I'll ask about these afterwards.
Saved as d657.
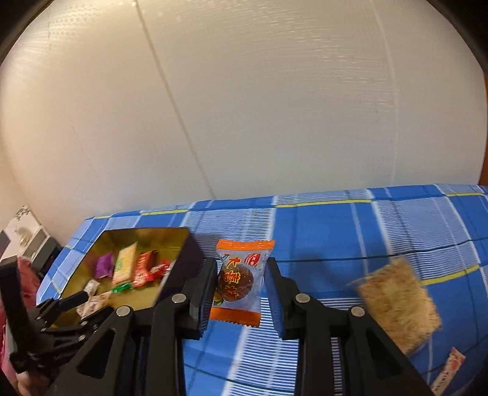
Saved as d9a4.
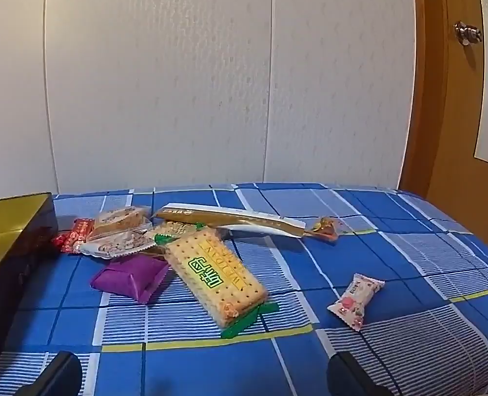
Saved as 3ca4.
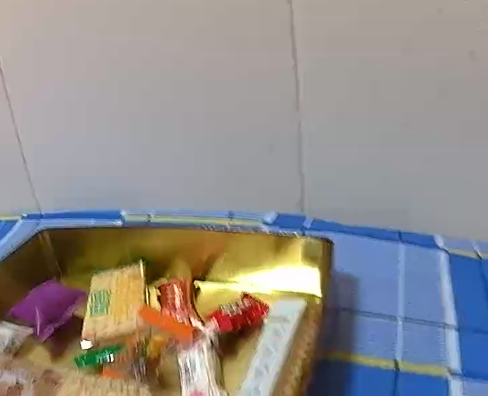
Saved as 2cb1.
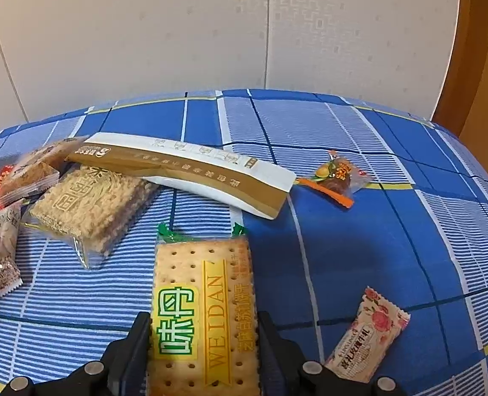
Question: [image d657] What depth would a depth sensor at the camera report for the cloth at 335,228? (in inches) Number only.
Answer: 9.4

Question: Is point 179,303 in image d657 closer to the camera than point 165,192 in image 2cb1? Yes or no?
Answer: yes

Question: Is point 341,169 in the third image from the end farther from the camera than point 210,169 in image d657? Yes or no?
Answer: yes

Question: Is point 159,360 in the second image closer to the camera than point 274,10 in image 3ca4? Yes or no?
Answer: yes

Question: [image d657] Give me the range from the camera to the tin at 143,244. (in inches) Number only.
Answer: 13.1

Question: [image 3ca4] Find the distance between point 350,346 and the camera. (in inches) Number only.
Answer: 10.1

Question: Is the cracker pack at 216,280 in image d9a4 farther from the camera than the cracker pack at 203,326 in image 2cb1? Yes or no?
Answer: yes

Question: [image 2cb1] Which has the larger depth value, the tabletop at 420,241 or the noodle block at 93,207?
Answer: tabletop

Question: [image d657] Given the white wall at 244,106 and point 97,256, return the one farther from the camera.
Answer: point 97,256

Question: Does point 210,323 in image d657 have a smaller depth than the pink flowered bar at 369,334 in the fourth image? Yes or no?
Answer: no

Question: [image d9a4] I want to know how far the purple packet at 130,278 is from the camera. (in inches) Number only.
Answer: 8.9

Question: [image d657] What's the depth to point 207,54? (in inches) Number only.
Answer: 8.8

